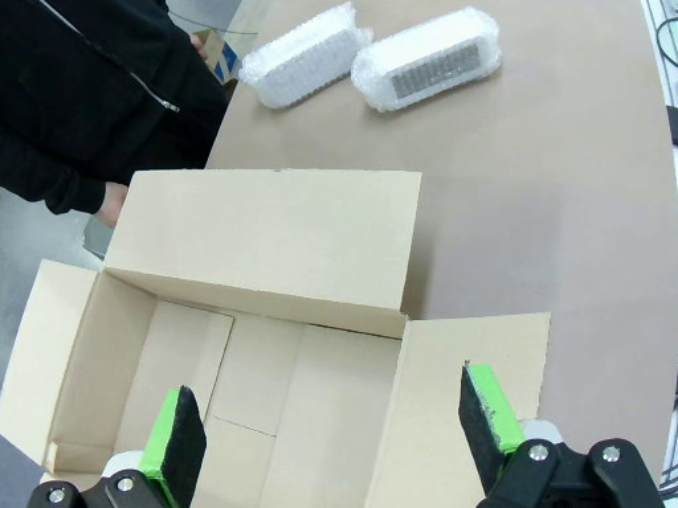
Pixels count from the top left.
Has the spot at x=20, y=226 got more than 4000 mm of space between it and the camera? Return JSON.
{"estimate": false}
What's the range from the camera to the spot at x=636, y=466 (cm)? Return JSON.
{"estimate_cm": 8.2}
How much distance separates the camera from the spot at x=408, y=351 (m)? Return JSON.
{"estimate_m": 0.355}
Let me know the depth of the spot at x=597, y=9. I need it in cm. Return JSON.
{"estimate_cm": 52.5}
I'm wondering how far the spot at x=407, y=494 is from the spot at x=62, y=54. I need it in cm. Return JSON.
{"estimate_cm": 73.1}
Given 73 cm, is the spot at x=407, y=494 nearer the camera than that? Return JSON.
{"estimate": true}
